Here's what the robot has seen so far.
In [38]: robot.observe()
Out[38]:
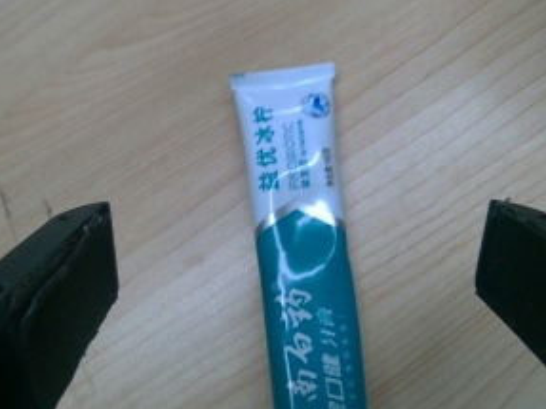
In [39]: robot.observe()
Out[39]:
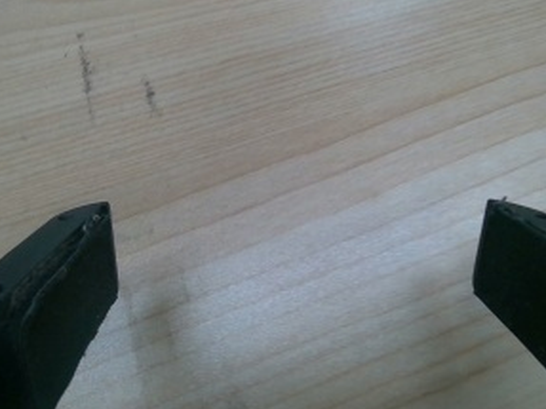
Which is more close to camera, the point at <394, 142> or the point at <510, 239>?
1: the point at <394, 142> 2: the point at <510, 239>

2

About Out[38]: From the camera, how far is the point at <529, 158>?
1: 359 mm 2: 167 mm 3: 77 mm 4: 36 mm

2

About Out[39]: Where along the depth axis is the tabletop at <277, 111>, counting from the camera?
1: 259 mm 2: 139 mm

2

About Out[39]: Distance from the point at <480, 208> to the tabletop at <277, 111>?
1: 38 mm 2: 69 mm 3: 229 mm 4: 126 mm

2

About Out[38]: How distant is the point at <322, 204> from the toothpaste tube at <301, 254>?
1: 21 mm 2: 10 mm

1

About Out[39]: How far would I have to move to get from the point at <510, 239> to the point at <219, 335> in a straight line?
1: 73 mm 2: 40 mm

1

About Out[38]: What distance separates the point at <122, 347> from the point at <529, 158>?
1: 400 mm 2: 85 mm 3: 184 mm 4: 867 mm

3

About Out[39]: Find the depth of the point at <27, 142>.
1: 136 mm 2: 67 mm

1

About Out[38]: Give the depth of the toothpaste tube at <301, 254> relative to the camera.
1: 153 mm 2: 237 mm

1

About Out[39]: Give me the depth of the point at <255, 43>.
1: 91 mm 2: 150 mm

2

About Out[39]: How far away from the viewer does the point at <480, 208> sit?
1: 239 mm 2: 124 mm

2

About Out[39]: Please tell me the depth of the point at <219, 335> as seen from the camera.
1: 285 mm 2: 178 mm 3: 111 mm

3

